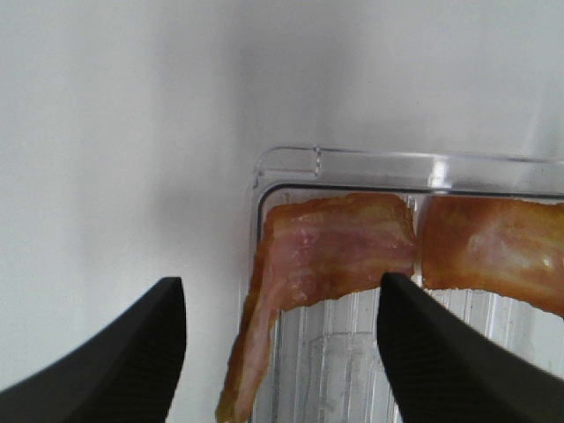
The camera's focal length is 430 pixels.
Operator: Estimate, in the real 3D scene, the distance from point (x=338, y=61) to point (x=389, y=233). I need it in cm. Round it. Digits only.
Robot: 8
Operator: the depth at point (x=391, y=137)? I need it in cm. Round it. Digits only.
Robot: 19
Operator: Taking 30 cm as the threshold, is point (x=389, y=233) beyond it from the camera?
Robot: No
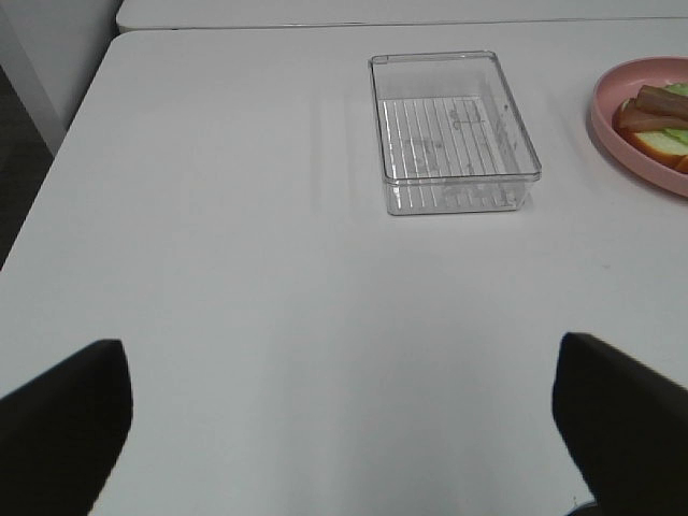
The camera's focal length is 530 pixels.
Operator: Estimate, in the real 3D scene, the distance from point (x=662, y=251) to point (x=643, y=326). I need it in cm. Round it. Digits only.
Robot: 8
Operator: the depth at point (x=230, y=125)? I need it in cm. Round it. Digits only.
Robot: 57
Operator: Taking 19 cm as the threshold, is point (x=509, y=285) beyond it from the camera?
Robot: Yes
